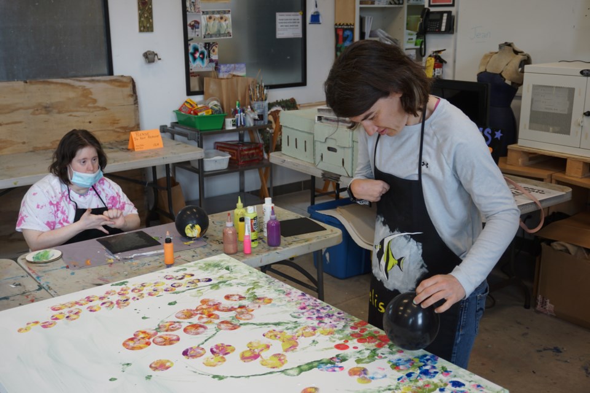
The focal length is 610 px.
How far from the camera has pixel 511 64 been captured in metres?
3.87

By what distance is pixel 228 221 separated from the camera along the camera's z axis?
7.64 feet

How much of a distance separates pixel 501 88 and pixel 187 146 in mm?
2189

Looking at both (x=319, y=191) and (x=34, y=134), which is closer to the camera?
(x=34, y=134)

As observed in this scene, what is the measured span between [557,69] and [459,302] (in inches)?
92.6

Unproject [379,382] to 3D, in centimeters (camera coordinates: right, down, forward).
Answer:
(19, 43, 141)

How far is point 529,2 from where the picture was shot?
158 inches

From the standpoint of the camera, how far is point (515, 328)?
3.33 meters

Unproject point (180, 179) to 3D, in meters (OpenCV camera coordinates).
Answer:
(-0.98, -0.14, 5.21)

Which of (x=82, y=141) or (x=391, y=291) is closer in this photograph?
(x=391, y=291)

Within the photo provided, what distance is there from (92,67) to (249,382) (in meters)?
3.69

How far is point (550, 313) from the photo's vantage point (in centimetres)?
346

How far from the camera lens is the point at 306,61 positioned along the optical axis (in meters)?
5.74

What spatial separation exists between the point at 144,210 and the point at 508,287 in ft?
9.24

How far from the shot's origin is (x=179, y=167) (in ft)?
16.9

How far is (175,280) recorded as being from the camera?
6.71 ft

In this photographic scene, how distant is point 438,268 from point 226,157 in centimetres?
328

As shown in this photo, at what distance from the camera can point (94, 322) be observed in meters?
1.75

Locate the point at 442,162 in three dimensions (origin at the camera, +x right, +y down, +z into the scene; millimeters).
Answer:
(386, -89, 1599)

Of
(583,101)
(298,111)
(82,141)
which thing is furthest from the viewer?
(298,111)

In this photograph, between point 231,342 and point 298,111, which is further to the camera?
point 298,111

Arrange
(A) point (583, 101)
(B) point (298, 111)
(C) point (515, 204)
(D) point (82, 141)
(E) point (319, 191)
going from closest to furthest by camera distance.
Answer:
(C) point (515, 204)
(D) point (82, 141)
(A) point (583, 101)
(B) point (298, 111)
(E) point (319, 191)

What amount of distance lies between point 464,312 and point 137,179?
3.67 meters
